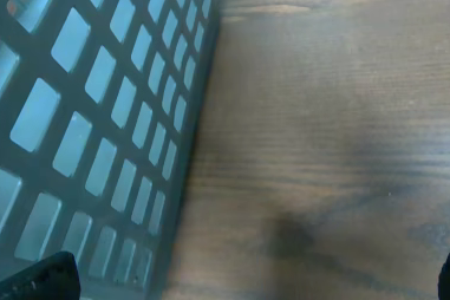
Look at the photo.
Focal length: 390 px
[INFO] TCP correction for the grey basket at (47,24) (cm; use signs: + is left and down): (+7.4, -4.8)
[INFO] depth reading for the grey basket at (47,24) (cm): 13.5
